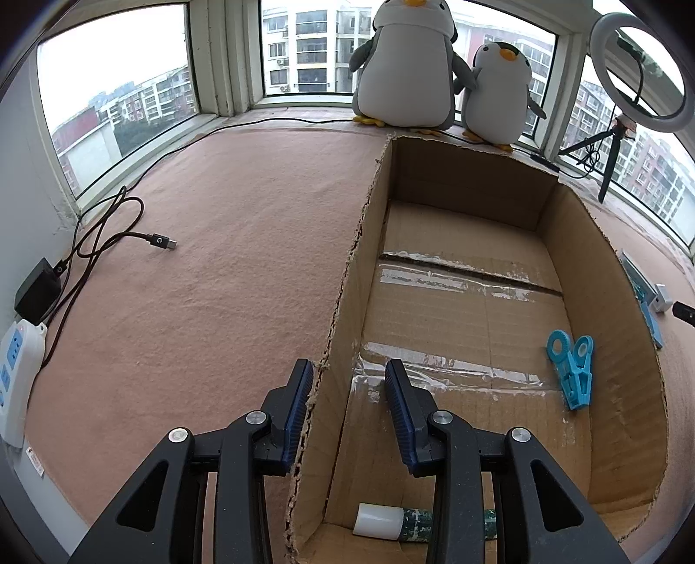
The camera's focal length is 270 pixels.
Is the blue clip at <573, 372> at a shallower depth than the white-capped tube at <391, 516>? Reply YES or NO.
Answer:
NO
